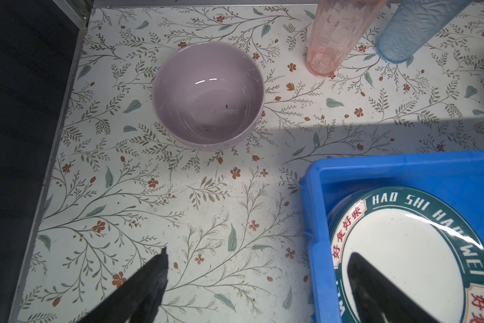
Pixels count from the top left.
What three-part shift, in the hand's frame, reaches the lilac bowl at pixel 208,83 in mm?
79 millimeters left, 51 millimeters up, 289 millimeters forward
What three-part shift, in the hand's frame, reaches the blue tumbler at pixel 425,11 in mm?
248 millimeters right, 145 millimeters up, 260 millimeters forward
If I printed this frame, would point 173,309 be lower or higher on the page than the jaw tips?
lower
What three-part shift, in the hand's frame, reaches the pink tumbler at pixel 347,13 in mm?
115 millimeters right, 135 millimeters up, 212 millimeters forward
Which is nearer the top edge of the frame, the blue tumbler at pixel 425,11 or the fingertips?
the blue tumbler at pixel 425,11
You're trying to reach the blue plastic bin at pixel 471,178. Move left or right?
right
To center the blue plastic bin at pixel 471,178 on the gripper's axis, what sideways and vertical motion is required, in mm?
344 millimeters right, 68 millimeters down
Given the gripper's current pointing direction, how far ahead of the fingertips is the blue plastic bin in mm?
roughly 181 millimeters
